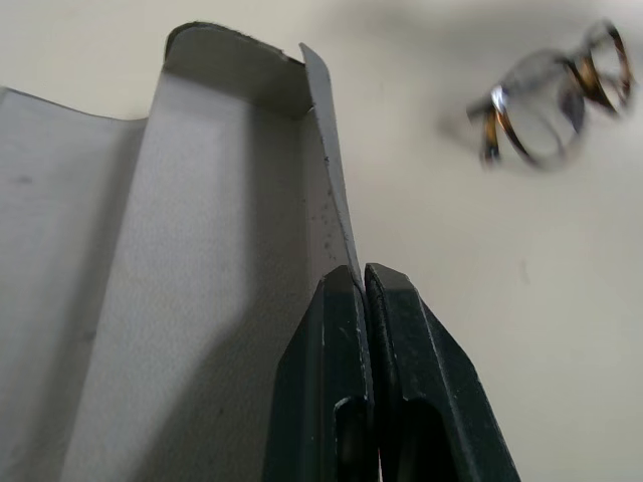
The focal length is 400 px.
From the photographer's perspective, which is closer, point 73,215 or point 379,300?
point 379,300

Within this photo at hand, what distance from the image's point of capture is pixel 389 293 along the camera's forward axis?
0.074 meters

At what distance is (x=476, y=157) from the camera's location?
0.590 ft

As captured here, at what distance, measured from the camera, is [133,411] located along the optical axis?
0.263 feet

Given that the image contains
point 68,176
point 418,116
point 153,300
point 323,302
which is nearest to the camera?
point 323,302

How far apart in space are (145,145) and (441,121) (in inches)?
5.21

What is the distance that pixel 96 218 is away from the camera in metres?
0.116

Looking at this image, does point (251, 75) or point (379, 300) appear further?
point (251, 75)

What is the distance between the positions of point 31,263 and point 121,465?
0.061 m

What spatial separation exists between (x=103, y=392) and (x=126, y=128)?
0.099 m

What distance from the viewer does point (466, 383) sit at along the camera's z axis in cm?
6.1

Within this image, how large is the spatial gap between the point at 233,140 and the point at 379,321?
96 mm

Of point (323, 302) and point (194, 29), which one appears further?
point (194, 29)

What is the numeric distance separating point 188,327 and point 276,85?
92mm

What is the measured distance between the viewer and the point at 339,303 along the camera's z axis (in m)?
0.074

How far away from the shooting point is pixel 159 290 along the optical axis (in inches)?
3.86

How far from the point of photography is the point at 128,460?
0.247 feet

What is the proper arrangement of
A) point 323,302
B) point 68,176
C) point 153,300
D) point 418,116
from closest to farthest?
point 323,302 < point 153,300 < point 68,176 < point 418,116

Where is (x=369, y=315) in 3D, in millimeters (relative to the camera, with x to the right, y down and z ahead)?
(9, 14, 76)

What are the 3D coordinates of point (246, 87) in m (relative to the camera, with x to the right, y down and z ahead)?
(-0.028, -0.057, 0.143)

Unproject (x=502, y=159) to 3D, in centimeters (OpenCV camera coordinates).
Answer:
(8.3, -3.9, 18.2)

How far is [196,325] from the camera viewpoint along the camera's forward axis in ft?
0.312
